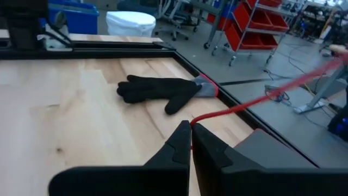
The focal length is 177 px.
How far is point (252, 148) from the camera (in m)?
0.222
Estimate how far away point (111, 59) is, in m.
0.460
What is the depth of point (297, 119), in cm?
193.8
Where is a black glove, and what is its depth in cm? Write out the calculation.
Pixel: (160, 89)
Edge pixels: (117, 92), (192, 97)
Apparent size = √((192 − 117)² + (97 − 92)²) = 75 px
Real size ≈ 15.2 cm
Distance = focal length × real size ÷ apparent size = 177 × 15.2 ÷ 75 = 35.9 cm
